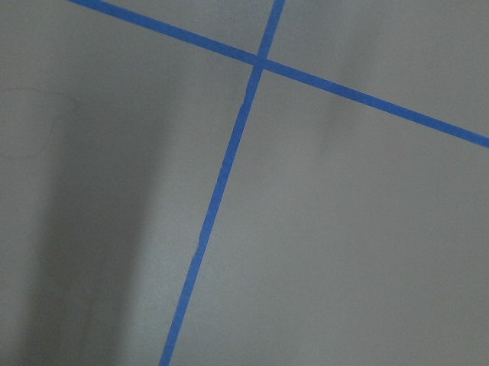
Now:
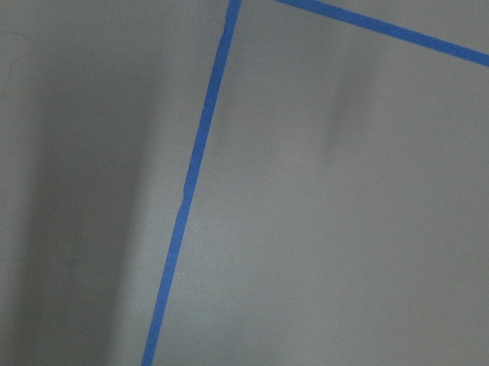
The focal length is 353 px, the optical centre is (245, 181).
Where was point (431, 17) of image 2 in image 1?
[424, 96]
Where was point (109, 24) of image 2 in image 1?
[144, 90]
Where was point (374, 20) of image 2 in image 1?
[375, 97]
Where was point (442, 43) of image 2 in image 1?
[433, 118]
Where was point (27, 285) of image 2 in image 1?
[48, 319]
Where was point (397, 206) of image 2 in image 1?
[391, 260]
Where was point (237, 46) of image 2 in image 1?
[255, 114]
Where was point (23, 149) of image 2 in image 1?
[57, 195]
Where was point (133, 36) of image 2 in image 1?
[164, 101]
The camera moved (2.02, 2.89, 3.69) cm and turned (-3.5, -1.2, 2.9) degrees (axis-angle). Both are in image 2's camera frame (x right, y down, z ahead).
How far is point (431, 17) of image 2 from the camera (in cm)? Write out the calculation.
Same point in image 1: (424, 96)
Lens distortion: small
With the camera's turn undone = (424, 96) rotated by (3.5, 1.2, -2.9) degrees = (431, 62)
Shift in y = 62 − 17 = 45 px
Pixels from centre = 62 − 181 = -119 px
Depth = (focal length × move down − pixels from centre × move ahead) / shift = (353 × 2.89 − (-119) × 3.69) / 45 = (1020.17 − (-439.11)) / 45 = 1459.28 / 45 = 32.4 cm
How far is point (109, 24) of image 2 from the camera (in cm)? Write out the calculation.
Same point in image 1: (144, 90)
Lens distortion: small
With the camera's turn undone = (144, 90) rotated by (3.5, 1.2, -2.9) degrees = (145, 72)
Shift in y = 72 − 24 = 48 px
Pixels from centre = 72 − 181 = -109 px
Depth = (focal length × move down − pixels from centre × move ahead) / shift = (353 × 2.89 − (-109) × 3.69) / 48 = (1020.17 − (-402.21)) / 48 = 1422.38 / 48 = 29.6 cm
